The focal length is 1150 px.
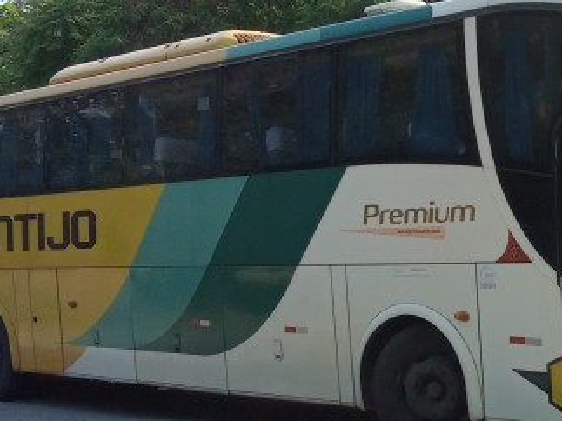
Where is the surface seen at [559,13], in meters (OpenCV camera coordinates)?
(1.97, -1.40, 8.00)

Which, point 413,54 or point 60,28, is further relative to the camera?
point 60,28

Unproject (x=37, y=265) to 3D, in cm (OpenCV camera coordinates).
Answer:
(-273, 62, 1323)

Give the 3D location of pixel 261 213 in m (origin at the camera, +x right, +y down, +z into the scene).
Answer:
(-0.17, 0.02, 10.30)

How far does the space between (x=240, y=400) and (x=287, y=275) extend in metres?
3.58

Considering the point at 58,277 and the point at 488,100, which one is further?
the point at 58,277

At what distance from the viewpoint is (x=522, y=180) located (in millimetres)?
8150

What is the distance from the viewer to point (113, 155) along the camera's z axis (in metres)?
12.0

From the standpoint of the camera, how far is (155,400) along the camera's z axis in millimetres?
13686

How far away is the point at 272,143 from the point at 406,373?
243 cm

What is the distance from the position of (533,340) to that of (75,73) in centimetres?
712

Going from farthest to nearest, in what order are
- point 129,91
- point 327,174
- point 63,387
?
point 63,387 > point 129,91 > point 327,174

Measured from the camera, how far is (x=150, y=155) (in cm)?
1156

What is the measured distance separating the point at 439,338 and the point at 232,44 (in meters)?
3.80

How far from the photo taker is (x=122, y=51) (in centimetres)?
2114

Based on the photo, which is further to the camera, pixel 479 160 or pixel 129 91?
pixel 129 91

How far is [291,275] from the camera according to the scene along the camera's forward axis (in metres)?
10.1

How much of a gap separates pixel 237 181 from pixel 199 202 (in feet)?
1.94

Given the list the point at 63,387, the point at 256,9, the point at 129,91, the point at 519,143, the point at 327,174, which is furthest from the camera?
the point at 256,9

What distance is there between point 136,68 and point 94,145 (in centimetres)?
102

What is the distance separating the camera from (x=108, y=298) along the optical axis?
12.2 meters

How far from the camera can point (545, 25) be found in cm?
812

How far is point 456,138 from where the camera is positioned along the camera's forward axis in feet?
28.4
